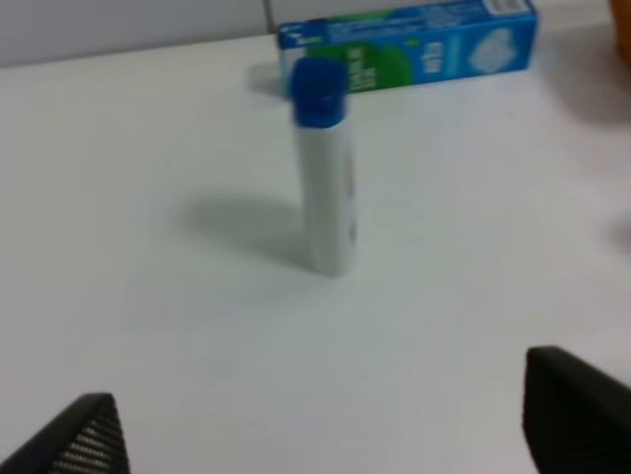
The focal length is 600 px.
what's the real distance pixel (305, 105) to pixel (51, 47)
44.2 centimeters.

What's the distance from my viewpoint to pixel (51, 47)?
64.6 centimeters.

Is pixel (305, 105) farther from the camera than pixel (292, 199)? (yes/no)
No.

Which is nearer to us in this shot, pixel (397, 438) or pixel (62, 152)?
Pixel (397, 438).

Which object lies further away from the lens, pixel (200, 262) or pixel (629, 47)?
Pixel (629, 47).

